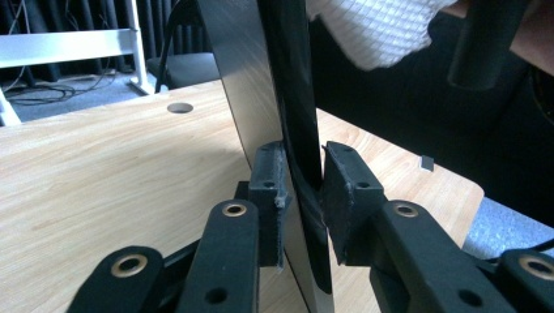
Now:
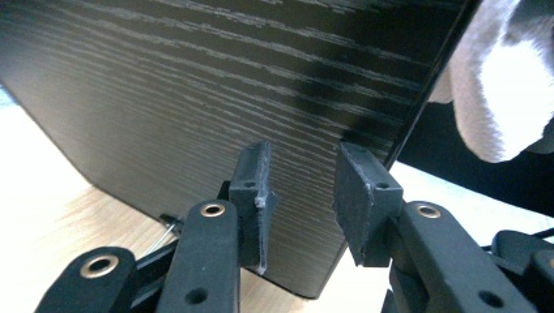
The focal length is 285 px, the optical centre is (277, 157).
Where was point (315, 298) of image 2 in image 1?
hidden
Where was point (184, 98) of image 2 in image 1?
hidden
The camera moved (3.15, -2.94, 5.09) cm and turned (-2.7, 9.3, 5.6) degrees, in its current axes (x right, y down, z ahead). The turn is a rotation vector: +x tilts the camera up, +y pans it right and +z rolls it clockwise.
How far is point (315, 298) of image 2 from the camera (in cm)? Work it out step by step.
Match in image 1: hidden, so can't triangulate
Depth ≈ 26.2 cm
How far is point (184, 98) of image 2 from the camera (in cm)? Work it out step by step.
Match in image 1: hidden, so can't triangulate
Depth ≈ 15.2 cm
